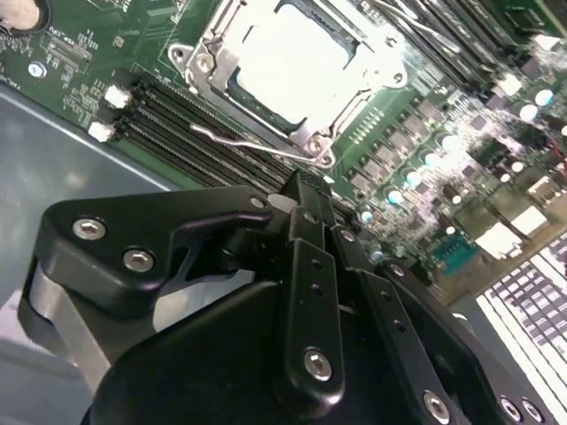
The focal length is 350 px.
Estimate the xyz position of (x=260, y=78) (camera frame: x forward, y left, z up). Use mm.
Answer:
(171, 11, 64)

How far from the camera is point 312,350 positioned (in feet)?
0.221

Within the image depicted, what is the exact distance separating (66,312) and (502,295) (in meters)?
0.217

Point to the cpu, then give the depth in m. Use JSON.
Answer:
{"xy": [297, 63], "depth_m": 0.168}

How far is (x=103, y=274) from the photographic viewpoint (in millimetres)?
66

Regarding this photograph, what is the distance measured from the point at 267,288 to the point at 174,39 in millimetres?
138

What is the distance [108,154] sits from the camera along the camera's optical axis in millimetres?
190

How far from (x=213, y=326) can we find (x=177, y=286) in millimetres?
33

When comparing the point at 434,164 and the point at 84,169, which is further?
the point at 434,164

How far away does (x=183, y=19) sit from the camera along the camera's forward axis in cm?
16.4

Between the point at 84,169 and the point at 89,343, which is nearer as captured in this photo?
the point at 89,343

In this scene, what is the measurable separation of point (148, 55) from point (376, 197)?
0.489 feet

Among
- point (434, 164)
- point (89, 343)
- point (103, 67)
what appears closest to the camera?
point (89, 343)

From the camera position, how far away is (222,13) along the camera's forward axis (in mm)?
158

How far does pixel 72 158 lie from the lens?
0.174 m

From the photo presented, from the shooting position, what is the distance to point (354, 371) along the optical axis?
7.5 centimetres

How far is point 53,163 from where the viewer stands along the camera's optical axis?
169mm

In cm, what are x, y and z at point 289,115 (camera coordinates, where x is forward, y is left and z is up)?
(18.1, -0.4, 4.9)
